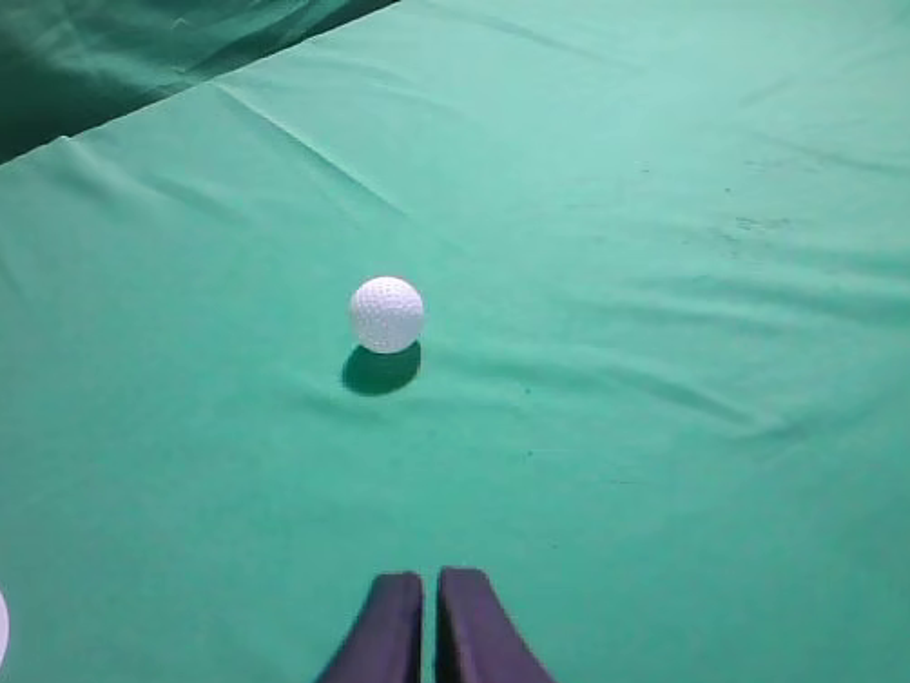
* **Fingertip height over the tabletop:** 0.203 m
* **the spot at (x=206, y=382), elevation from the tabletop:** 0.000 m
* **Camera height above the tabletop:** 0.309 m
